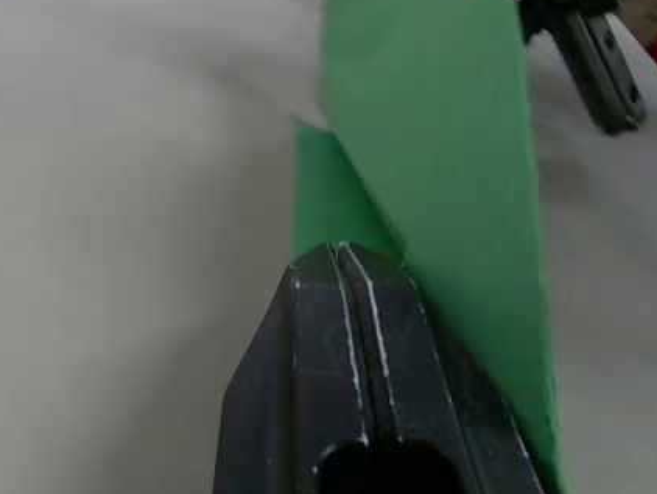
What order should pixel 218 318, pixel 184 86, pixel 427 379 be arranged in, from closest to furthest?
pixel 427 379
pixel 218 318
pixel 184 86

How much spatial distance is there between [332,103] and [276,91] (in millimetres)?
39

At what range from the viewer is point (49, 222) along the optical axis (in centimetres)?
11.2

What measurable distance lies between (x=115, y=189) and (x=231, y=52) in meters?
0.07

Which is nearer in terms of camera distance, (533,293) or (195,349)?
(533,293)

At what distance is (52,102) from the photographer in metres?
0.13

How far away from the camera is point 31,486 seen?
8.3 centimetres

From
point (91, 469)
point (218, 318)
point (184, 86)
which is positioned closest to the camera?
point (91, 469)

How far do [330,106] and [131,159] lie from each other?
1.75 inches

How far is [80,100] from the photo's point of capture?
0.447 feet

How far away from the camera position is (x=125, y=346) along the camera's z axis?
10.1 cm

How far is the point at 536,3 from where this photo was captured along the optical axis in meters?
0.17

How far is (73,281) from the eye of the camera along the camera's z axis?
105 mm

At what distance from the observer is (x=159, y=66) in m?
0.15

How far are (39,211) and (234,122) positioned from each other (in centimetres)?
5.5

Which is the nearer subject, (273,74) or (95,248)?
(95,248)

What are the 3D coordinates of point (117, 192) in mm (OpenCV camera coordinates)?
(-43, -11, 122)

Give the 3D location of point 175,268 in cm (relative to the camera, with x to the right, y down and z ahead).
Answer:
(-2.9, 0.4, 11.5)

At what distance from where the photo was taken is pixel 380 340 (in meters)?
0.07

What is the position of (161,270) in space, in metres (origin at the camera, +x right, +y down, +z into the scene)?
(-0.031, 0.004, 0.113)
